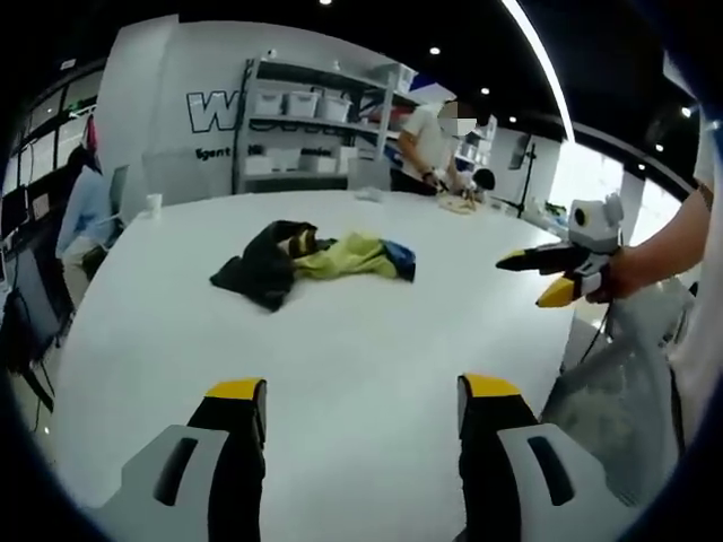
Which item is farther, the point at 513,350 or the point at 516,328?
the point at 516,328

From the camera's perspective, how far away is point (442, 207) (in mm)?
1265

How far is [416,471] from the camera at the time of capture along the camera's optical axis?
159 millimetres

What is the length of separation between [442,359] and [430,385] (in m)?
0.050

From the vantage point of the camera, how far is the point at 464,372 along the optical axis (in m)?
0.277

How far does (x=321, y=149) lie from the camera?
2.683 metres

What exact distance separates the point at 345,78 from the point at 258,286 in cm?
257.2

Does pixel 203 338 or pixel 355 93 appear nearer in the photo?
pixel 203 338

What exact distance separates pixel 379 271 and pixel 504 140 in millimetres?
5896

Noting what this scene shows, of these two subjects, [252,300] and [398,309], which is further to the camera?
[398,309]

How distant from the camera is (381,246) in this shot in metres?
0.480

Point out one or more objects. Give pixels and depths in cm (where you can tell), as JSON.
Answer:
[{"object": "cup", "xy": [154, 204]}, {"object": "white table", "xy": [340, 361], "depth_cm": 27.3}, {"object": "person", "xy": [429, 142], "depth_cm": 134.5}]

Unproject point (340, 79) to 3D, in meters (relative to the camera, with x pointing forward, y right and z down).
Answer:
(1.959, -0.274, -2.051)

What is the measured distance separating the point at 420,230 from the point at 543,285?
0.444m

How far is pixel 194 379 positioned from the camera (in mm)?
197

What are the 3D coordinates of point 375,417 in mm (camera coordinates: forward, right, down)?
(211, 10, 148)

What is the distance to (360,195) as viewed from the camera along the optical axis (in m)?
1.102

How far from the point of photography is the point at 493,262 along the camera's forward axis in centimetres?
64.7
